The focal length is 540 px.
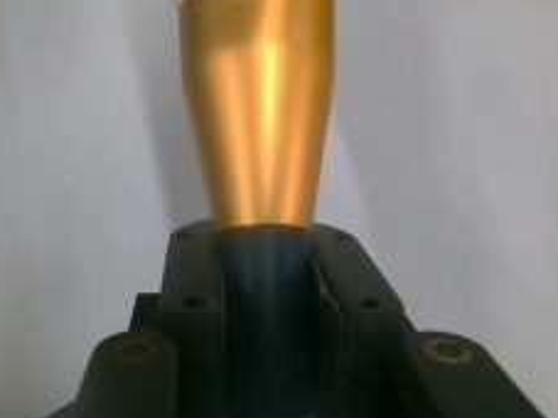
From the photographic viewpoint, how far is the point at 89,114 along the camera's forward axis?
0.17 m

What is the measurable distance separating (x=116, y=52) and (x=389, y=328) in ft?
0.46

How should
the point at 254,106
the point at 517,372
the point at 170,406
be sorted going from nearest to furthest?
the point at 170,406
the point at 254,106
the point at 517,372

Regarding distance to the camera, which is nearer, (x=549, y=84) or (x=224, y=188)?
(x=224, y=188)

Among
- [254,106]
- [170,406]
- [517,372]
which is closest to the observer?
[170,406]

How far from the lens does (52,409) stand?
0.15 metres

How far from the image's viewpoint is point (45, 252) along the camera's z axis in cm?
15.8

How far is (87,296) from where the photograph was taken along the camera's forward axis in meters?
0.15

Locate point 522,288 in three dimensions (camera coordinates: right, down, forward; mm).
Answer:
(68, 23, 159)

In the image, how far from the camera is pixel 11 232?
0.16 m

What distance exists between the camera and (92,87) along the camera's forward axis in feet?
0.56

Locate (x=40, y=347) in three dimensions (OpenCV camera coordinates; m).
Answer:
(-0.072, 0.042, 0.152)

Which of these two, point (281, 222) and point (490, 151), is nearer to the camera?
point (281, 222)

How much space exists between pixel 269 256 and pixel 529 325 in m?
0.11

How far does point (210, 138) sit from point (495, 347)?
11.5 cm

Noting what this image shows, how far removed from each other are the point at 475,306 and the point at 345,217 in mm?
44

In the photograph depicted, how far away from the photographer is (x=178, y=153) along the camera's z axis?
16.6 centimetres

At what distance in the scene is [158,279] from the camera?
0.515ft

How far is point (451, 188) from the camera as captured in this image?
16.5cm

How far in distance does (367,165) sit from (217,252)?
0.09 meters

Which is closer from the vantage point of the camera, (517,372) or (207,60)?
(207,60)

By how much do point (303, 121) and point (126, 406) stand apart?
46mm

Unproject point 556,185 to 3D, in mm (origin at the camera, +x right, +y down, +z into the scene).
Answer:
(80, -6, 166)
